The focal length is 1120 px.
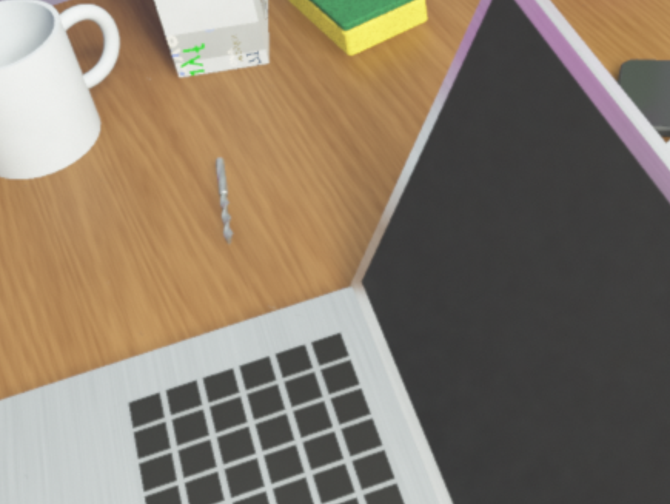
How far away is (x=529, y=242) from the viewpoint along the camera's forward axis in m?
0.449

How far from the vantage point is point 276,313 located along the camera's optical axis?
594 millimetres

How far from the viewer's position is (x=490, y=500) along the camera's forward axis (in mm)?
462

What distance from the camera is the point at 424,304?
52.4cm

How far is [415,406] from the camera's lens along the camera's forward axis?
525 millimetres

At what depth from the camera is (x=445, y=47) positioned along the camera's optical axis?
0.754m

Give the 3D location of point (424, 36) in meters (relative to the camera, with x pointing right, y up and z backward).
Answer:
(0.062, 0.150, -0.767)

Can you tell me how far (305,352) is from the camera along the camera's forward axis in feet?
1.874

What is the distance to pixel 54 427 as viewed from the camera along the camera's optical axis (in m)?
0.566

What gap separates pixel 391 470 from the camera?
0.514 metres

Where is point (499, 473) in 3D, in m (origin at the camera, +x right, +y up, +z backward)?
(0.067, -0.090, -0.457)
